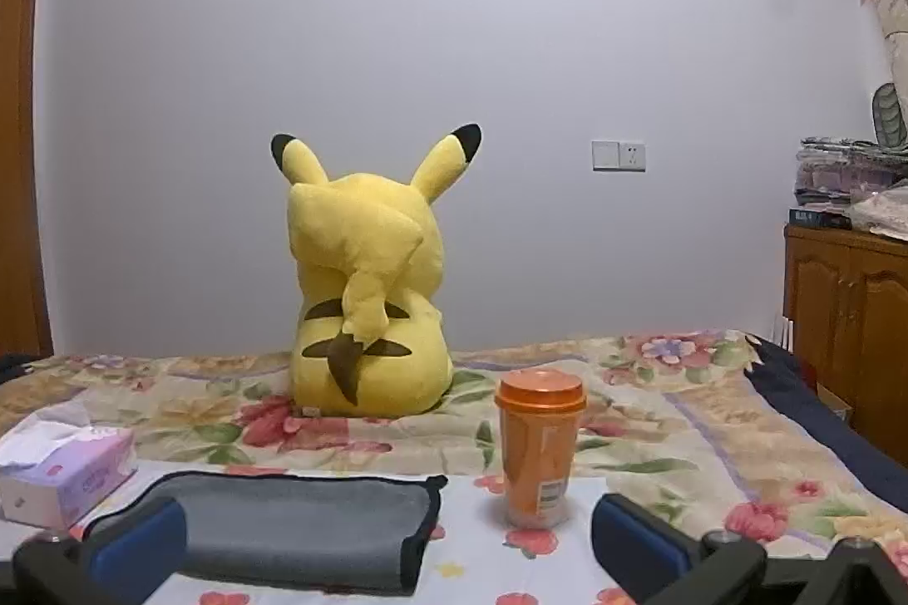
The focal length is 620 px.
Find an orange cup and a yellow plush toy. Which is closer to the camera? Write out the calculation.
Orange cup: at (539, 405), depth ≈ 51.0 cm
Yellow plush toy: at (363, 236), depth ≈ 82.6 cm
Compare the depths: 51.0 < 82.6
Closer to the camera: orange cup
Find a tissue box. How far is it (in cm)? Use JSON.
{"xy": [49, 494], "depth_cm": 52.3}
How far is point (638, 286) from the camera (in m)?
1.82
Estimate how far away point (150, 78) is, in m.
1.80
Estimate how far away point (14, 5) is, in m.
1.62
